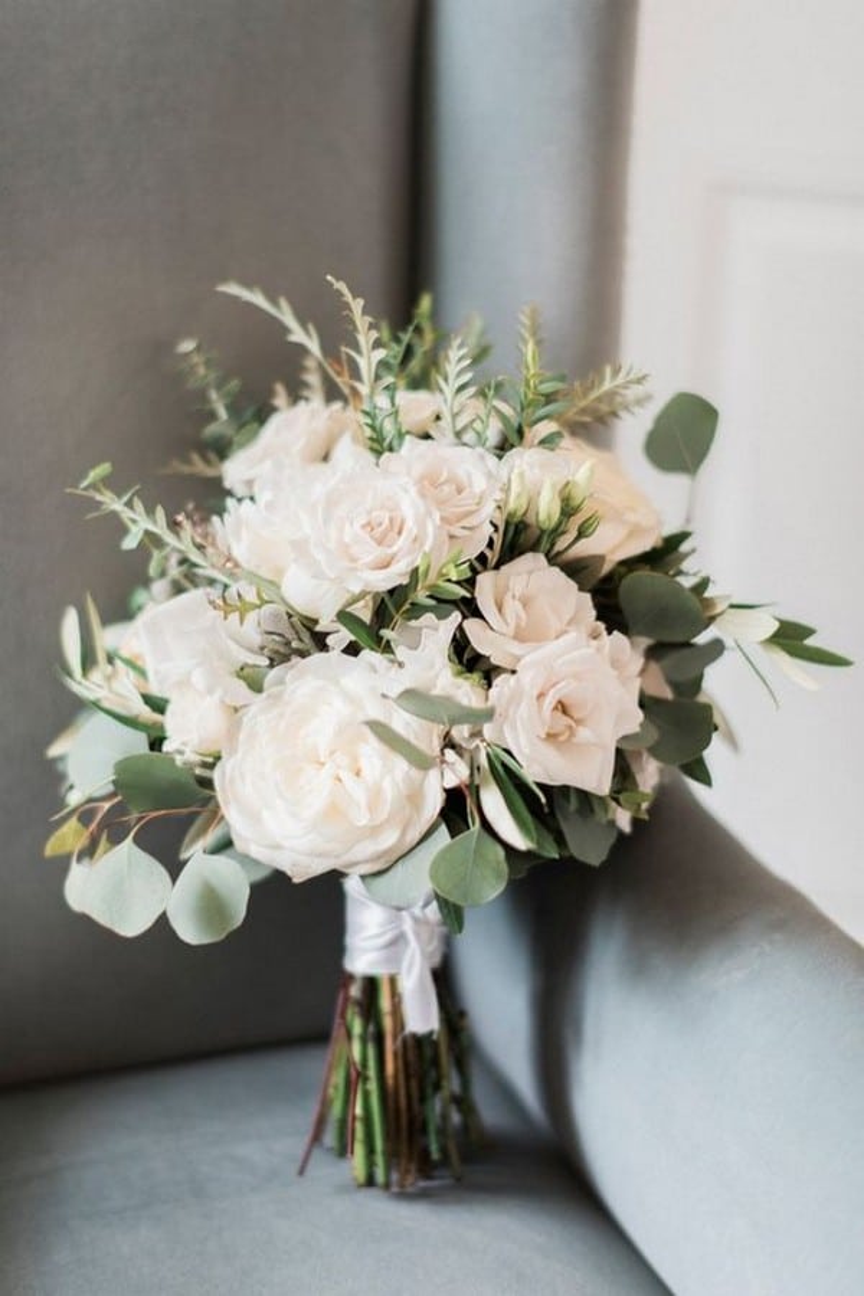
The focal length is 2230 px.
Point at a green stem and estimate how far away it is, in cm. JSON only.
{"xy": [376, 1102], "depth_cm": 111.6}
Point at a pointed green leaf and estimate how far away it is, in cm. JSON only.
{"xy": [441, 709], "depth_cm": 93.1}
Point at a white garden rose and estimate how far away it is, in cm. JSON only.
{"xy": [326, 774], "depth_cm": 96.4}
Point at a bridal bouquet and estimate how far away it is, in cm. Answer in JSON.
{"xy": [392, 678], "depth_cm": 96.1}
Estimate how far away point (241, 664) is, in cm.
100.4
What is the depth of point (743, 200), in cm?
135.9
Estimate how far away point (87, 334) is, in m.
1.171
